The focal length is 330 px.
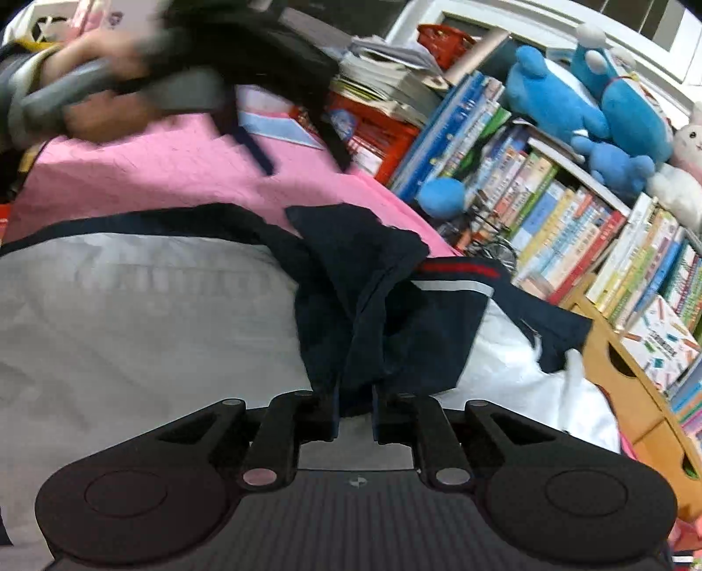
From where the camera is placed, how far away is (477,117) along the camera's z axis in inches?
18.11

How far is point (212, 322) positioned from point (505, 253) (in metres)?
0.48

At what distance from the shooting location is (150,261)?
0.555 feet

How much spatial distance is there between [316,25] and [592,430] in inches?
35.47

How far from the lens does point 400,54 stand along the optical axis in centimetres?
47.6

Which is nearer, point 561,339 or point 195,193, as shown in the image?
point 195,193

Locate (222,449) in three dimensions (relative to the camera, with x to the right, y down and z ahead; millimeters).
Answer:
(-31, 33, 66)

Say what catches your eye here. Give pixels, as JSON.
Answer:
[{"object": "navy sleeve", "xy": [351, 315]}]

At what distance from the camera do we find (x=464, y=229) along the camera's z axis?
0.53 m

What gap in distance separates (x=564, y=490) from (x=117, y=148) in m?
0.45

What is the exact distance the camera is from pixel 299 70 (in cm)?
15.3

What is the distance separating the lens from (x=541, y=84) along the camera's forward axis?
0.38 metres

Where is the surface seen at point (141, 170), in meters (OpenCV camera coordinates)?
(-0.227, -0.140, 0.270)

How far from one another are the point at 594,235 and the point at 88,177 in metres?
0.65

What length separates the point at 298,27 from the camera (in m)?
0.55

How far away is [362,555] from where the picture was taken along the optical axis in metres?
0.04

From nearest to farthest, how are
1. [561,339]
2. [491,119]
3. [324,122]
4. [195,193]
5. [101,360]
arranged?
1. [101,360]
2. [324,122]
3. [195,193]
4. [561,339]
5. [491,119]

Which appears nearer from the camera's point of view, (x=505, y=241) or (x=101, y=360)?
(x=101, y=360)
